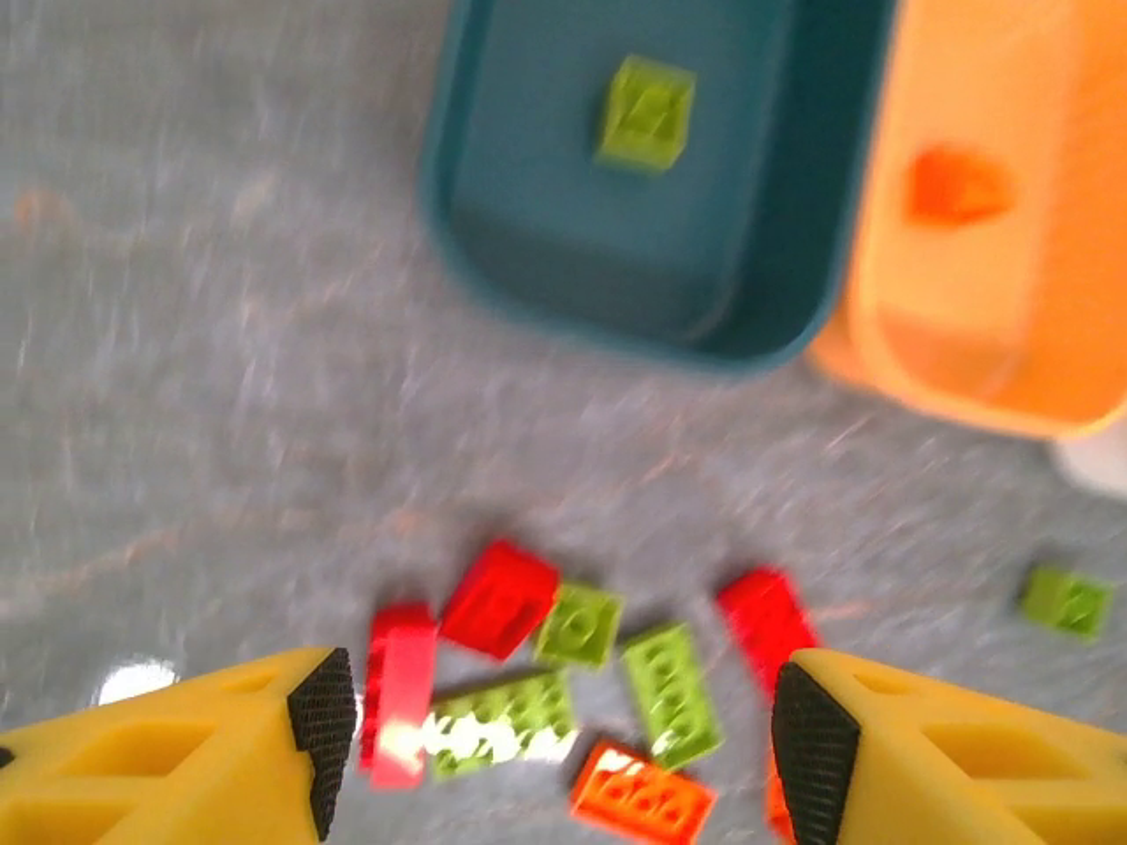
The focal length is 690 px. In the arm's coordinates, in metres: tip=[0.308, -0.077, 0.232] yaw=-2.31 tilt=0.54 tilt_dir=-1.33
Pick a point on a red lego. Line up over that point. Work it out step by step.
Red lego: at (506, 594)
Spot straight below the gripper: (413, 502)
Error right in the picture ≈ 0.034 m
Error up in the picture ≈ -0.036 m
Picture right, in the arm's axes = (cos(yaw), sin(yaw)) = (cos(-2.31), sin(-2.31)) = (-0.674, -0.739)
Picture up, in the arm's axes = (-sin(yaw), cos(yaw)) = (0.739, -0.674)
Move = error right × picture right + error up × picture up = 0.034 × (-0.674, -0.739) + (-0.036) × (0.739, -0.674) = (-0.050, -0.001) m
Target = tip + move = (0.308, -0.077) + (-0.050, -0.001) = (0.258, -0.078) m
Length of the move = √((-0.050)² + (-0.001)²) = 0.050 m
Lined up already (within 0.02 m)? 0.050 ≥ 0.02, so no
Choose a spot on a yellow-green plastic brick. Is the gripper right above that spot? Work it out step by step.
Yellow-green plastic brick: at (581, 625)
Spot straight below the gripper: (413, 502)
Error right in the picture ≈ 0.068 m
Error up in the picture ≈ -0.054 m
Picture right, in the arm's axes = (cos(yaw), sin(yaw)) = (cos(-2.31), sin(-2.31)) = (-0.674, -0.739)
Picture up, in the arm's axes = (-sin(yaw), cos(yaw)) = (0.739, -0.674)
Move = error right × picture right + error up × picture up = 0.068 × (-0.674, -0.739) + (-0.054) × (0.739, -0.674) = (-0.086, -0.014) m
Target = tip + move = (0.308, -0.077) + (-0.086, -0.014) = (0.222, -0.091) m
Length of the move = √((-0.086)² + (-0.014)²) = 0.087 m
Lined up (within 0.02 m)? 0.087 ≥ 0.02, so no
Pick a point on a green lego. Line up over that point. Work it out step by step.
Green lego: at (659, 661)
Spot straight below the gripper: (413, 502)
Error right in the picture ≈ 0.108 m
Error up in the picture ≈ -0.077 m
Picture right, in the arm's axes = (cos(yaw), sin(yaw)) = (cos(-2.31), sin(-2.31)) = (-0.674, -0.739)
Picture up, in the arm's axes = (-sin(yaw), cos(yaw)) = (0.739, -0.674)
Move = error right × picture right + error up × picture up = 0.108 × (-0.674, -0.739) + (-0.077) × (0.739, -0.674) = (-0.130, -0.028) m
Target = tip + move = (0.308, -0.077) + (-0.130, -0.028) = (0.178, -0.105) m
Length of the move = √((-0.130)² + (-0.028)²) = 0.133 m
Lined up already (within 0.02 m)? 0.133 ≥ 0.02, so no
